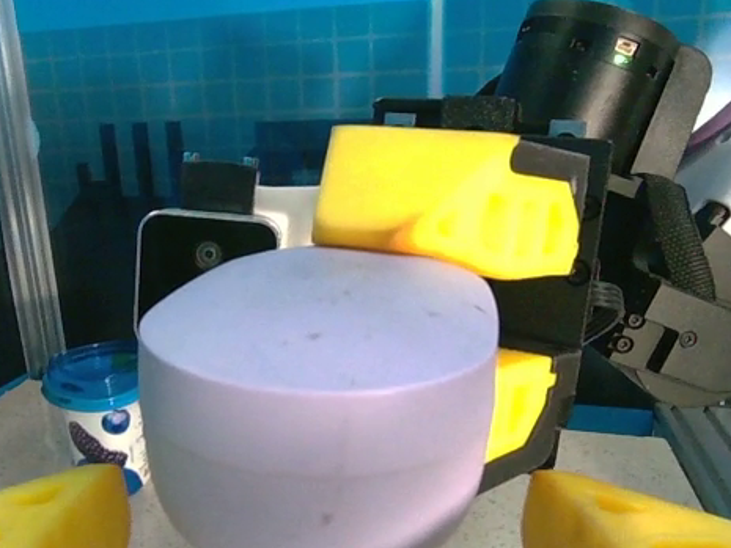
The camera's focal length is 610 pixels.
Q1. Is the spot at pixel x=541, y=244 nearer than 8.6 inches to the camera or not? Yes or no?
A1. Yes

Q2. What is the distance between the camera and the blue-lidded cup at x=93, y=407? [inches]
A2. 17.6

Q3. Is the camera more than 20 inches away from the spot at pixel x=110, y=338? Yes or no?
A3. Yes

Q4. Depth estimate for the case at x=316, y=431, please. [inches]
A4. 2.3

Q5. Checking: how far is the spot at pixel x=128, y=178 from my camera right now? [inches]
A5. 27.5

